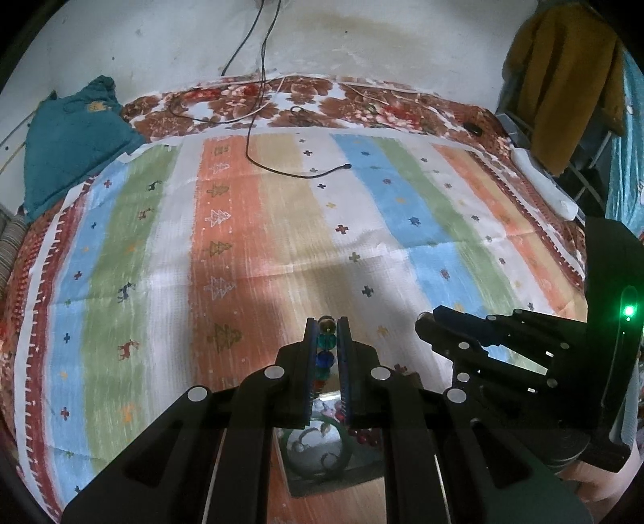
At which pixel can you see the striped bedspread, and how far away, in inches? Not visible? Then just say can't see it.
(x=282, y=226), 14.8 inches
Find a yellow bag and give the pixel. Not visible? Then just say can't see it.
can't see it
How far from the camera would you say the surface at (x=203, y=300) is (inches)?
The depth of the surface at (x=203, y=300) is 11.2 inches.
